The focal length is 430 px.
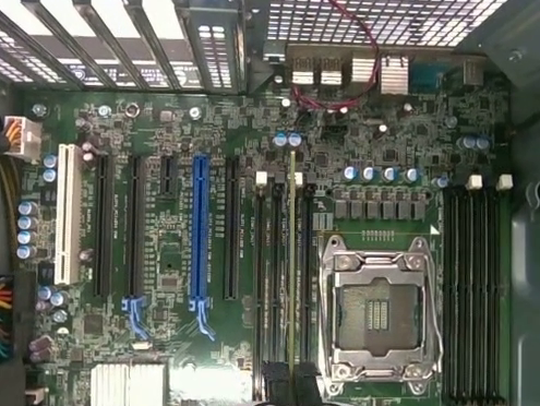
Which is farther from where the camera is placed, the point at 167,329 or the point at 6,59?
the point at 167,329

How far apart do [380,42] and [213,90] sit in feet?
0.35

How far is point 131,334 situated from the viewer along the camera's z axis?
10.67 inches

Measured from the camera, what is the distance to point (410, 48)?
255mm

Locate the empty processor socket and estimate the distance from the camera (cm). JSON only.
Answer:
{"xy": [376, 303], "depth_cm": 27.7}

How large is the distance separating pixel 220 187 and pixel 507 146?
0.643 ft

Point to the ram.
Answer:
(292, 267)

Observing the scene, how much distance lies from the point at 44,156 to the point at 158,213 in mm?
82

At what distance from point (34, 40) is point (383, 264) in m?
0.23

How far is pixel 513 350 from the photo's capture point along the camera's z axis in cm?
27.9

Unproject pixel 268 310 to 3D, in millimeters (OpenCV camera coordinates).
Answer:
(-1, 69, 275)

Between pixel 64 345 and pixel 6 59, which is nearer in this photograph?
pixel 6 59

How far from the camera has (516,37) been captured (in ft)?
0.71

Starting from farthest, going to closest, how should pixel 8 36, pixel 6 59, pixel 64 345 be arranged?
1. pixel 64 345
2. pixel 6 59
3. pixel 8 36

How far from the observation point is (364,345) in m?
0.27

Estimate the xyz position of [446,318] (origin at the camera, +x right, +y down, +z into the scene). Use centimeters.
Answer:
(11.5, 7.5, 27.6)

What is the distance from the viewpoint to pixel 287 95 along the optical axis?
28.6 cm

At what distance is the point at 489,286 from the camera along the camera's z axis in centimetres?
28.0

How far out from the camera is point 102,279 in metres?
0.27
